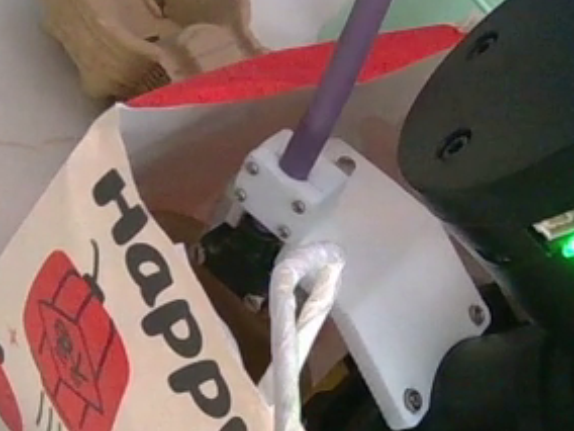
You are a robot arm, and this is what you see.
**Work out whether point (136, 243) or point (494, 316) is the more distant one.**
point (494, 316)

**What's the z-distance of point (140, 353) from the camera? Round it.**
about 0.20 m

**What is the distance between the camera and point (322, 138)? Round it.**
about 0.18 m

